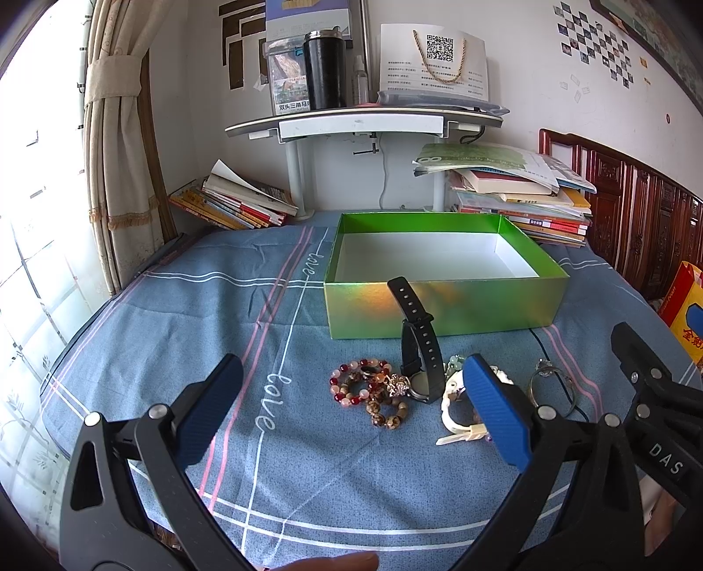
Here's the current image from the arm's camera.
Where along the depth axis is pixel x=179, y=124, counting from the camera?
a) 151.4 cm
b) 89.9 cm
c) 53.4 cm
c
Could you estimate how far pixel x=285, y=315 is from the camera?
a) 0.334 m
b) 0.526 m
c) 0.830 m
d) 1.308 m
a
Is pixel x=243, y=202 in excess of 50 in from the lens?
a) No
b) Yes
a
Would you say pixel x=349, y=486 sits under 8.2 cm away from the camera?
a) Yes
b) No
b
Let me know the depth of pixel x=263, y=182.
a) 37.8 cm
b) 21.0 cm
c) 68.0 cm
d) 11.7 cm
c
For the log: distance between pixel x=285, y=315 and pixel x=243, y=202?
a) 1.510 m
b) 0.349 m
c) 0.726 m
b
